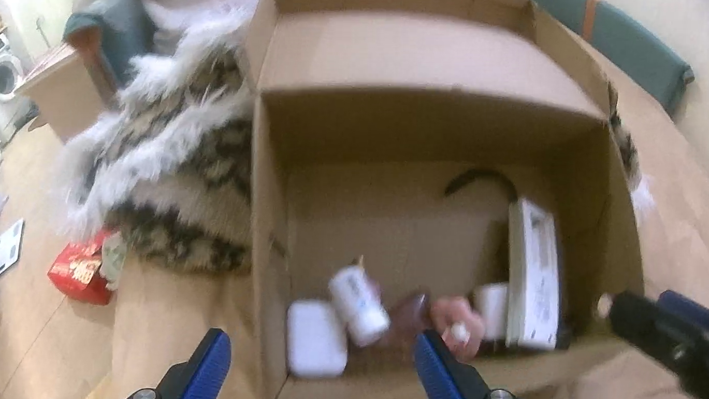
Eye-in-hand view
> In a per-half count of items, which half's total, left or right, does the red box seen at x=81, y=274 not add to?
right
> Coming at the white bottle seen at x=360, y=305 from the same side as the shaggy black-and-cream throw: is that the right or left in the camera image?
left
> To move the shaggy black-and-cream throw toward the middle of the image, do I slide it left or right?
right
